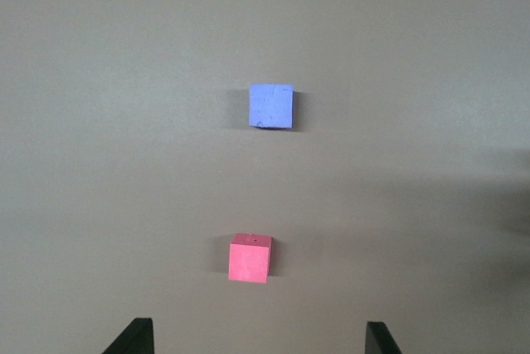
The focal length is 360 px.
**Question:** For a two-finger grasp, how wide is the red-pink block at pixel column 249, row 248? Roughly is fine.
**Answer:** It measures about 6 cm.

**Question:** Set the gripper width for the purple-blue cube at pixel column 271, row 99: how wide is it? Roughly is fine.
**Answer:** I'd say 6 cm.

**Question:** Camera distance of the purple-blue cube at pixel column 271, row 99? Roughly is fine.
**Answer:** That's 51 cm.

